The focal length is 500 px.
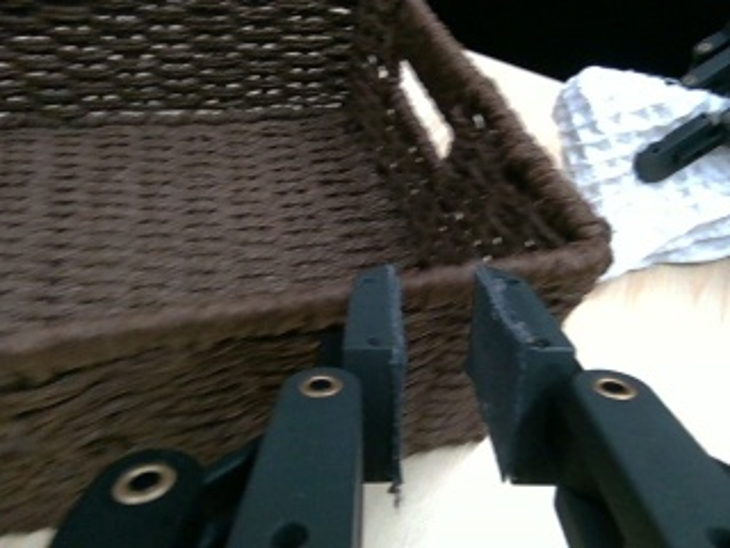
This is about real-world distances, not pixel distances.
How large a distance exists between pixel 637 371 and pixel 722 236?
0.351ft

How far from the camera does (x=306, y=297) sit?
11.2 cm

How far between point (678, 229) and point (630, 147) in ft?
0.176

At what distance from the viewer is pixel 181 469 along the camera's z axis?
6.1 cm

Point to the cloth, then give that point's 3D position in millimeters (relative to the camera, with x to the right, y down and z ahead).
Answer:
(642, 117), at (141, -80, 243)

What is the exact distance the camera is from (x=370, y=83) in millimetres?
317

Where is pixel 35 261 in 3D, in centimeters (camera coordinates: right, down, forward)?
(-16.9, -0.7, 26.2)

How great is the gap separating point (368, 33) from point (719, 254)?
0.253 meters

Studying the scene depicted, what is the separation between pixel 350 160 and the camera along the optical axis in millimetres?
329

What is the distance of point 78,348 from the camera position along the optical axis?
0.118m

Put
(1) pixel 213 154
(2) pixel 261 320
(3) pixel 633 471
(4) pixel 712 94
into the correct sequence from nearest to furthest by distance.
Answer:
(3) pixel 633 471
(2) pixel 261 320
(4) pixel 712 94
(1) pixel 213 154

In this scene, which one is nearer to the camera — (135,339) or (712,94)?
(135,339)

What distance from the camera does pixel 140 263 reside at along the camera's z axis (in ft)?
0.867

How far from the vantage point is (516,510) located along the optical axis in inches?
7.69

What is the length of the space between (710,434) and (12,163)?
0.410m

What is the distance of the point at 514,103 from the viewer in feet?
1.315

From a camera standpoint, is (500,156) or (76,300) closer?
(500,156)

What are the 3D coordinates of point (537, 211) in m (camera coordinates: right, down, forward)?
(0.062, -0.023, 0.175)
